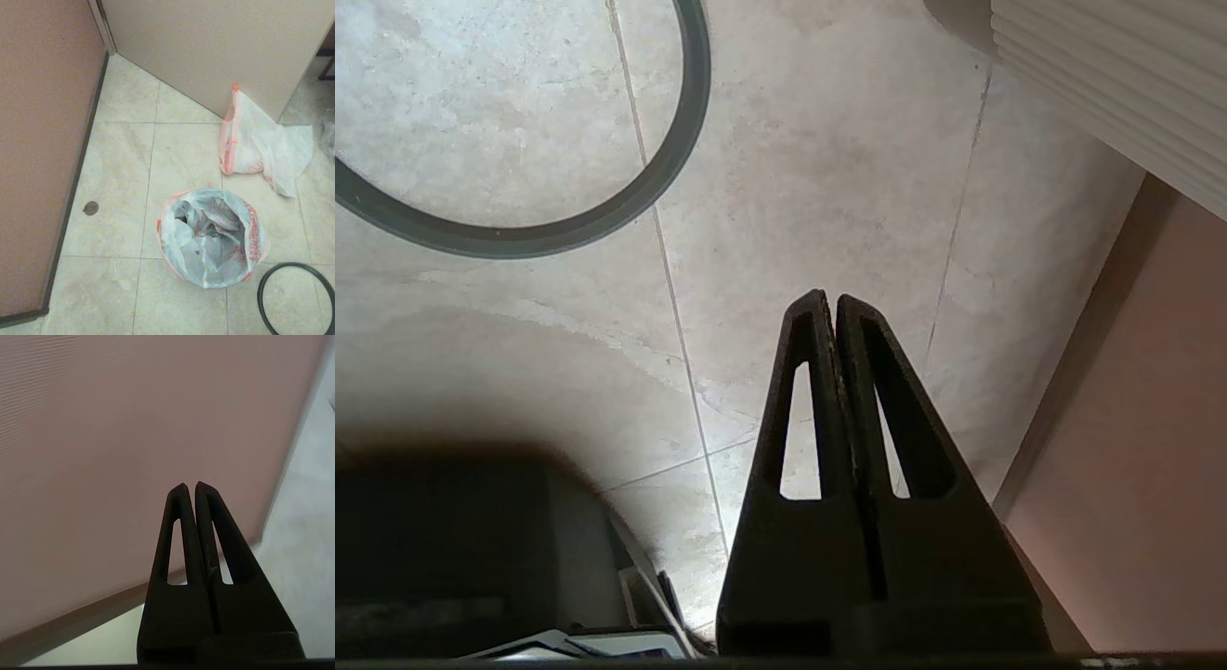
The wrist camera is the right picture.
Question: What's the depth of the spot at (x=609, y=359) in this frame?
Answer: 557 mm

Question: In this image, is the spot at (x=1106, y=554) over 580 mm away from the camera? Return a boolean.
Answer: True

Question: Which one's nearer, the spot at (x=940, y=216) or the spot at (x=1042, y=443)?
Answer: The spot at (x=940, y=216)

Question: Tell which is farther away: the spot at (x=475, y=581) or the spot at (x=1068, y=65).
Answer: The spot at (x=475, y=581)

